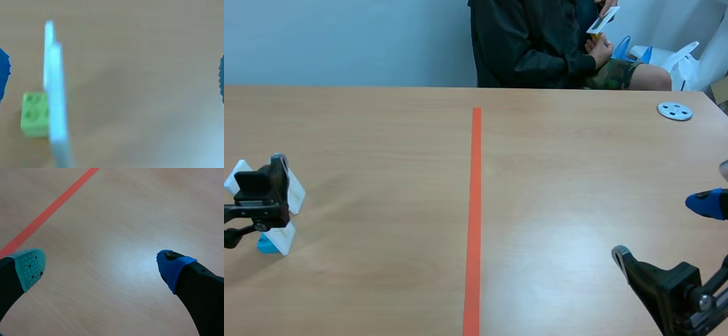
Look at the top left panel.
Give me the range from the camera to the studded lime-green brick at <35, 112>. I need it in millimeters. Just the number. 275
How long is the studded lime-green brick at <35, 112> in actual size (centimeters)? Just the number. 3.9
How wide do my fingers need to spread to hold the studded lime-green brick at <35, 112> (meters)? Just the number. 0.022
